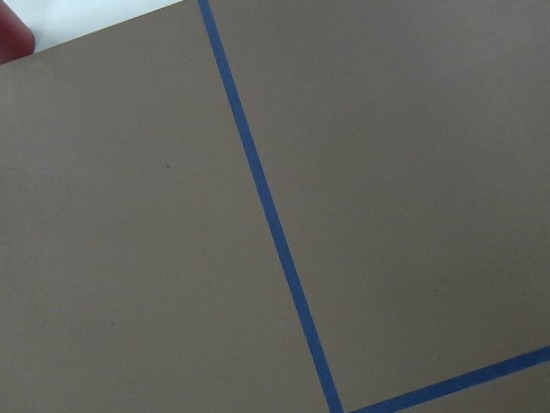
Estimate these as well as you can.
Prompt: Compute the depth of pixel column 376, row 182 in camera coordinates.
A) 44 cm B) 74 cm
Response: A

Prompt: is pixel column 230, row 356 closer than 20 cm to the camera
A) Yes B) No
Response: B

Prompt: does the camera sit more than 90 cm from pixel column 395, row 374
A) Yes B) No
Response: B

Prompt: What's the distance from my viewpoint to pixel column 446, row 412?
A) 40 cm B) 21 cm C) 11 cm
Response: A

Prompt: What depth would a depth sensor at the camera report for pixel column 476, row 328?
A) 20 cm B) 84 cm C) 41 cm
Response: C

